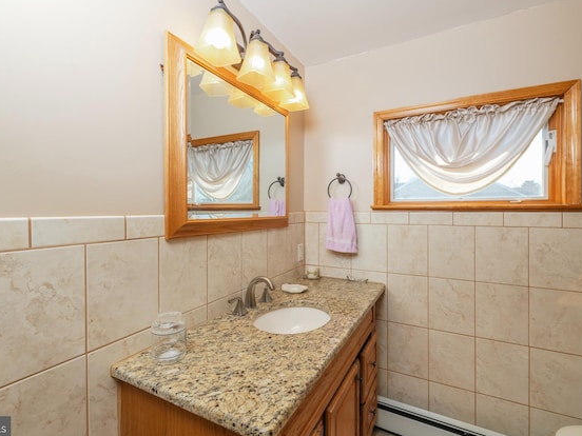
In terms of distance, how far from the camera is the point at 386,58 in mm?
1733

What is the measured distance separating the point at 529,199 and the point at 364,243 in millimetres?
879

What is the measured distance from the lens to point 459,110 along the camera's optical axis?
1.59m

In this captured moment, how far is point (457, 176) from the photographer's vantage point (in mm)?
1635

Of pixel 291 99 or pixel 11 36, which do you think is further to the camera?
pixel 291 99

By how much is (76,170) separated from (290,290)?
3.81 ft

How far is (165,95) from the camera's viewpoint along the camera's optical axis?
0.93 m

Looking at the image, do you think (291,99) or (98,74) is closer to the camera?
(98,74)

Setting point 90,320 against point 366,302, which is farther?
point 366,302

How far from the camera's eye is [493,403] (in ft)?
5.10

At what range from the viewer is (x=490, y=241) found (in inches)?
60.4

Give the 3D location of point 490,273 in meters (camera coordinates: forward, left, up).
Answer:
(1.54, -1.06, -0.30)

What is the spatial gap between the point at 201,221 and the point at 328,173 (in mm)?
1084

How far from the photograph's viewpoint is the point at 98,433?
76cm

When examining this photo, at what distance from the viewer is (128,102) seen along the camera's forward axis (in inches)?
32.4

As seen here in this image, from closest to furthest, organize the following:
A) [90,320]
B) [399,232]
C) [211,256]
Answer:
[90,320], [211,256], [399,232]

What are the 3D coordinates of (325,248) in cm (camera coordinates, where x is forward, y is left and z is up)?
(194, -23, -21)

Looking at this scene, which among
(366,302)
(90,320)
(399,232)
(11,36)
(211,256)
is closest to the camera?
(11,36)

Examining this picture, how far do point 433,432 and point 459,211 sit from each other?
49.6 inches

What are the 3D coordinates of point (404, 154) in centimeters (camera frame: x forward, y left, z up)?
(173, -69, 39)

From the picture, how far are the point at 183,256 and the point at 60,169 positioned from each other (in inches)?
18.8

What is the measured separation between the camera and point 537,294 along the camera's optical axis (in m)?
1.47

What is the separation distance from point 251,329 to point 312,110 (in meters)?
1.51
